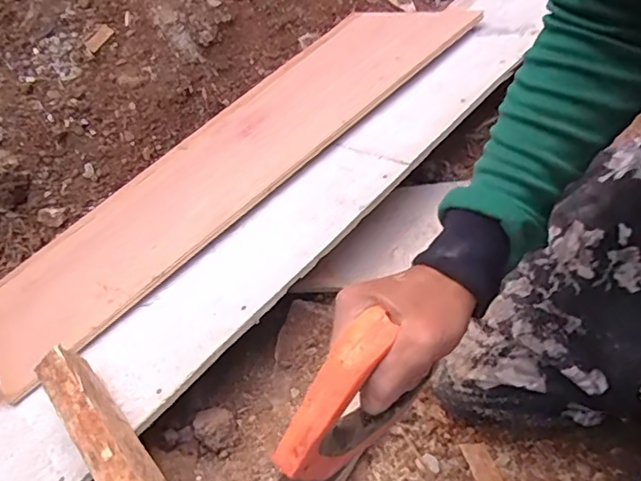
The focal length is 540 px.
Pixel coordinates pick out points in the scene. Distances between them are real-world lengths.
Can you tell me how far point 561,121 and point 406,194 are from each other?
0.473 m

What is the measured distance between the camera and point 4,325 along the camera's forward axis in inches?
28.67

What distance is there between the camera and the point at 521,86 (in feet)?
1.321

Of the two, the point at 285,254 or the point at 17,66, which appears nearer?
the point at 285,254

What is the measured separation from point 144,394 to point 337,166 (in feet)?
1.383

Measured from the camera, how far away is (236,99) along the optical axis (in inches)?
41.75

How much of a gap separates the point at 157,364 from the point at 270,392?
15.2cm

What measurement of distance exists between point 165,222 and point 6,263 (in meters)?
0.341

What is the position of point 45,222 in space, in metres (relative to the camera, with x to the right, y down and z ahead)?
(-0.489, -0.033, 0.904)

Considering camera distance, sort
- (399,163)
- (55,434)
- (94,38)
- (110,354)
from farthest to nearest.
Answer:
(94,38), (399,163), (110,354), (55,434)

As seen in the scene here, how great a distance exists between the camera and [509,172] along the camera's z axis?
15.35 inches

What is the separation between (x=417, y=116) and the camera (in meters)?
0.834

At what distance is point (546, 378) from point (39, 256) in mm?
777

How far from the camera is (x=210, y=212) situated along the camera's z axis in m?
0.765

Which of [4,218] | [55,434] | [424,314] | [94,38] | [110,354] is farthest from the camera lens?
[94,38]

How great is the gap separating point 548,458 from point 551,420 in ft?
0.195

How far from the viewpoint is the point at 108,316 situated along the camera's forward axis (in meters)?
0.681

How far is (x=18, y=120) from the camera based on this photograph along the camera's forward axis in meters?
0.921

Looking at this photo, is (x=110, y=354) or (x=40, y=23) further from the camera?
(x=40, y=23)

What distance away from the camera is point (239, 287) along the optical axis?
0.684m

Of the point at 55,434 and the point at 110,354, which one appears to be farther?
the point at 110,354

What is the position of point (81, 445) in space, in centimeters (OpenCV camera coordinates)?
(-23.2, 20.0, 49.5)

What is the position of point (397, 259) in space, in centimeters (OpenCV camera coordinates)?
(10.8, 2.8, 78.9)
